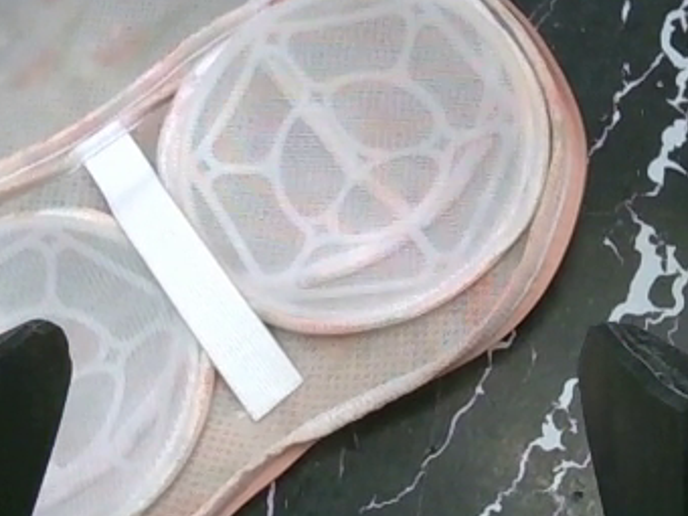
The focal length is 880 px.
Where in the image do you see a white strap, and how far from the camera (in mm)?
(189, 272), 326 mm

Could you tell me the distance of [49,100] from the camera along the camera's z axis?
399 millimetres

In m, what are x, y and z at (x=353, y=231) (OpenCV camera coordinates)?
(0.004, -0.010, 0.333)

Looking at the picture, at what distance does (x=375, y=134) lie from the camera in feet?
1.139

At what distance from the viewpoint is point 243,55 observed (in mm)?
357

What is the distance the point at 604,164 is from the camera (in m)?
0.328

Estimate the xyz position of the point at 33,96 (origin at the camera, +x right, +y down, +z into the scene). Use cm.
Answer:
(-14.1, -7.4, 40.2)

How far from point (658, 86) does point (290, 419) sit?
0.189 metres

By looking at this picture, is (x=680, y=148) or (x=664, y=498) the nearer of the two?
(x=664, y=498)

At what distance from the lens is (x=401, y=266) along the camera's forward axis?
1.041 ft

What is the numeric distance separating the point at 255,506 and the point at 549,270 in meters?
0.131

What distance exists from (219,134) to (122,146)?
0.142 ft

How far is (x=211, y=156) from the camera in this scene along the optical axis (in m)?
0.343

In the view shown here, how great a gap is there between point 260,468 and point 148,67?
0.626ft

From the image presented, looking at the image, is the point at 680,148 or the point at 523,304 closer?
the point at 523,304

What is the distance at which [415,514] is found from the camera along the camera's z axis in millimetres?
297

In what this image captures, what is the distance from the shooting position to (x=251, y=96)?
0.353 metres

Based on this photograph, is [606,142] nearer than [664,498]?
No
